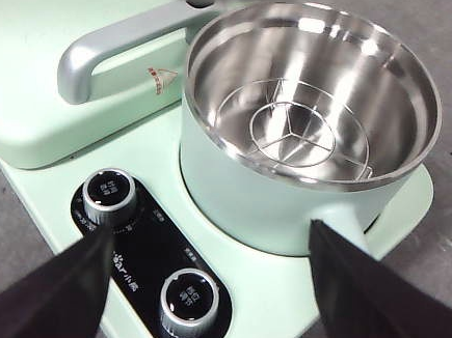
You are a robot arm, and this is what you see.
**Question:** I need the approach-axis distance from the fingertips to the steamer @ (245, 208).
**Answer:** 13.3 cm

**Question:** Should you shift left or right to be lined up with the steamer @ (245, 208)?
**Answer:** right

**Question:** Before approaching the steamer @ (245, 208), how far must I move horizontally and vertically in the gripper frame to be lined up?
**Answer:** right 2.0 cm, then down 7.3 cm

